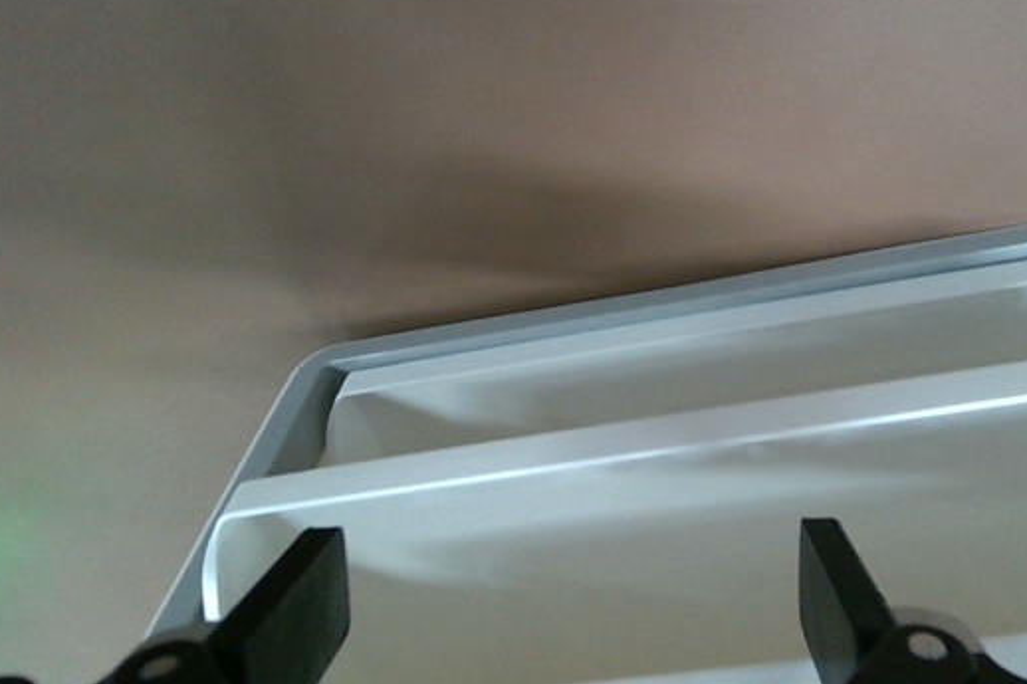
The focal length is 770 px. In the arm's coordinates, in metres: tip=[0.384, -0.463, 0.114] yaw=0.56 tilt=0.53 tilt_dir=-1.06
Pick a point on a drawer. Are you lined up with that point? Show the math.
Drawer: at (740, 526)
Going straight down, the gripper lands at: (603, 228)
Error right in the image: about 0.039 m
Error up in the image: about -0.030 m
Image right, in the arm's axes = (cos(yaw), sin(yaw)) = (cos(0.56), sin(0.56)) = (0.847, 0.531)
Image up, in the arm's axes = (-sin(yaw), cos(yaw)) = (-0.531, 0.847)
Move = error right * image right + error up * image up = 0.039 * (0.847, 0.531) + (-0.030) * (-0.531, 0.847) = (0.049, -0.005) m
Target = tip + move = (0.384, -0.463) + (0.049, -0.005) = (0.433, -0.468) m
Length of the move = sqrt(0.049^2 + (-0.005)^2) = 0.049 m
Lined up (within 0.02 m)? 0.049 >= 0.02, so no
